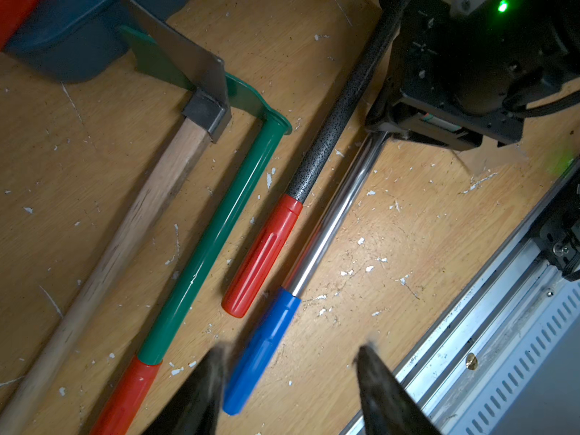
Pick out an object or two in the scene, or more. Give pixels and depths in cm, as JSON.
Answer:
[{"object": "wooden handle", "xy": [139, 210], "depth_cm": 19.8}, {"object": "metal rail", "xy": [494, 339], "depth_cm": 28.8}, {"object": "blue grip", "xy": [264, 339], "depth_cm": 21.8}, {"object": "red grip", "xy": [262, 257], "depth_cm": 21.8}]

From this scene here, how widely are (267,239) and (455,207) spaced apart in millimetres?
225

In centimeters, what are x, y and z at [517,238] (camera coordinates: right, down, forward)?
(27.6, 2.4, 30.4)

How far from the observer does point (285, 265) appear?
0.813 feet

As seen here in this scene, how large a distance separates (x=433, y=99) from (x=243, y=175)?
0.149 m

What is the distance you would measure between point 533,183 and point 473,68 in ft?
0.888

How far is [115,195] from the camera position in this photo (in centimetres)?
21.6

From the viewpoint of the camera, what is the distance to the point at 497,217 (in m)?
0.301

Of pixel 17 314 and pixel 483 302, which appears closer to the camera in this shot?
pixel 17 314

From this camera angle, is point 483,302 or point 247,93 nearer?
point 247,93

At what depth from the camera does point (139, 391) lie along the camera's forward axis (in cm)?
19.8

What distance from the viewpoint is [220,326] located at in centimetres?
23.4

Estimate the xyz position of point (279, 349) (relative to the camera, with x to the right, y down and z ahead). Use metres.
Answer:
(-0.011, 0.125, 0.245)

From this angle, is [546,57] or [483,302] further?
[483,302]

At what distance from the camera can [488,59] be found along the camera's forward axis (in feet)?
0.419

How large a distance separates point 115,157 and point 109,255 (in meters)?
0.084

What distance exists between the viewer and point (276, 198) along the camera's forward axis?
24.7 centimetres

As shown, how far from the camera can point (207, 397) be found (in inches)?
2.91
